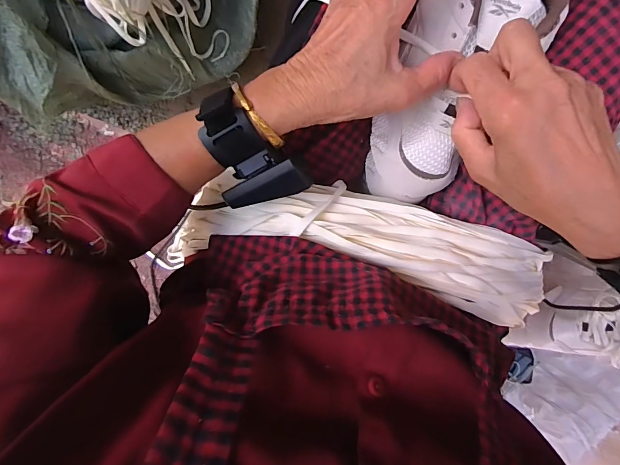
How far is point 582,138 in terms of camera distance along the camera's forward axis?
201 mm

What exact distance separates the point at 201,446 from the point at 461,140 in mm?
244

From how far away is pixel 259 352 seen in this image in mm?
215

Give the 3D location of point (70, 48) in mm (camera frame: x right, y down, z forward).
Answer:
(-316, -244, 500)

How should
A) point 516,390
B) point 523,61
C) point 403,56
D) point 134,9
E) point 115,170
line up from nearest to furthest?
point 523,61 < point 115,170 < point 403,56 < point 134,9 < point 516,390

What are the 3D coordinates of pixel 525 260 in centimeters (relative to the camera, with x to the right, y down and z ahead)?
(19.8, 2.6, 32.2)

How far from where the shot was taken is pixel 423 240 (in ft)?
1.035

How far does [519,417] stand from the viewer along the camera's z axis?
0.242 meters

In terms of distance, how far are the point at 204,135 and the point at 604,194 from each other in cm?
25.2

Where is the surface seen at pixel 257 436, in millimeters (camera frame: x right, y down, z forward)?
(-24, 96, 173)

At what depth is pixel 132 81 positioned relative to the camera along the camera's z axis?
0.578 m

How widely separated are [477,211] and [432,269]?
7.3cm

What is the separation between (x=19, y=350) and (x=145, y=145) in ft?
0.460

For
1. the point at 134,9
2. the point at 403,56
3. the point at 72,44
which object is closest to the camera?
the point at 403,56

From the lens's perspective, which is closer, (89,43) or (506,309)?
(506,309)

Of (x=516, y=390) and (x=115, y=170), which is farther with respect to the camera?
(x=516, y=390)

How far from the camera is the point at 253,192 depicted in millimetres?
296

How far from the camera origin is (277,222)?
32.5 centimetres

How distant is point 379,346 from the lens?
0.229 metres

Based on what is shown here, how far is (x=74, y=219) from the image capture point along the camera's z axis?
249mm

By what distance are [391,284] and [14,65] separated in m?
0.548

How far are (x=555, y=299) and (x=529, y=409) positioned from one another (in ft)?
0.984

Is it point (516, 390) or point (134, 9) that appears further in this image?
point (516, 390)
